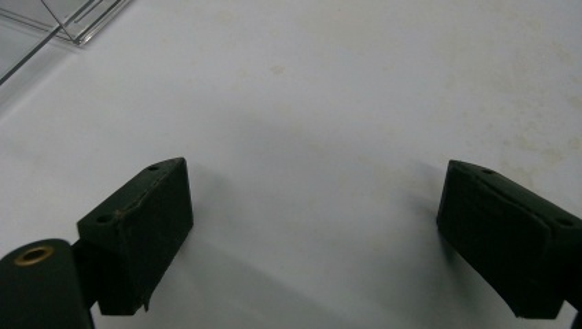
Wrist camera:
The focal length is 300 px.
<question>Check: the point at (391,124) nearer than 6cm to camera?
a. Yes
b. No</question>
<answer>b.</answer>
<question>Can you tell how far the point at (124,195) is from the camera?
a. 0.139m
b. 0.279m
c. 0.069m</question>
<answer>c.</answer>
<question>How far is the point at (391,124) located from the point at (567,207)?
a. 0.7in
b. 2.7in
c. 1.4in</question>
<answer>b.</answer>
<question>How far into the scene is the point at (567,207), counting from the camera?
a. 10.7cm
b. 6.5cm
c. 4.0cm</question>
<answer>a.</answer>
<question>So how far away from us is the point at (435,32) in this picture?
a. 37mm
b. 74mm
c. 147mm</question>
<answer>c.</answer>
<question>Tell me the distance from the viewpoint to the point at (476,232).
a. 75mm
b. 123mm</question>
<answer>a.</answer>
